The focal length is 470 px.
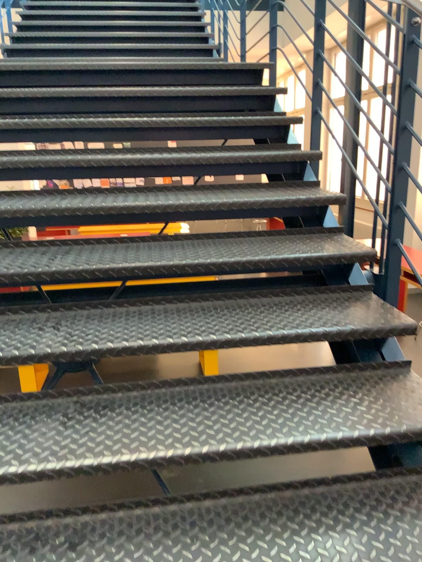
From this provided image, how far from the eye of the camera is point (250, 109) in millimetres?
2754

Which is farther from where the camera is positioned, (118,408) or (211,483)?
(211,483)

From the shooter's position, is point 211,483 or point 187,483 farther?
point 211,483

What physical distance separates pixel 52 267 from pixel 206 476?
1.05 metres

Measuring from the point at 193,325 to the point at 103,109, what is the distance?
5.36 feet

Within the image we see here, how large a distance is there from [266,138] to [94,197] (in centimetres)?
107

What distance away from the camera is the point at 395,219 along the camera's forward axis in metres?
1.67

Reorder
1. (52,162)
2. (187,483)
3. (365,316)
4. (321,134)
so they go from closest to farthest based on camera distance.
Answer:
(365,316) < (187,483) < (52,162) < (321,134)

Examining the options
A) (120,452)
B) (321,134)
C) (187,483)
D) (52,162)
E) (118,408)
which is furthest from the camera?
(321,134)

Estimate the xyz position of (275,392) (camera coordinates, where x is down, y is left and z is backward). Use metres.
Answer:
(0.35, -0.19, -1.40)

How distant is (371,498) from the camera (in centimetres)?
121

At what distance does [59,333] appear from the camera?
1.47 m

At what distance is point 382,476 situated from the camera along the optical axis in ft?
4.17

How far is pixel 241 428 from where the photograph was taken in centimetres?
125

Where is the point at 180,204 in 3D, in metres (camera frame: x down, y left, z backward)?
(-0.31, 0.13, -2.04)

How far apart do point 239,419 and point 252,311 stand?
41 cm

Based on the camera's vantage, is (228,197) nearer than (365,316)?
No

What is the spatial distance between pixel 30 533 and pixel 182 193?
1.39m

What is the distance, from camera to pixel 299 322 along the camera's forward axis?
4.89 feet

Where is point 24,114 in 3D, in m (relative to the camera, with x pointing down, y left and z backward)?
(-0.85, 0.98, -2.47)

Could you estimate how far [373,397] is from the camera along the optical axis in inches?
54.2

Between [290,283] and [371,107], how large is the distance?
75cm

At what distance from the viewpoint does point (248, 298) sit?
1.71 m
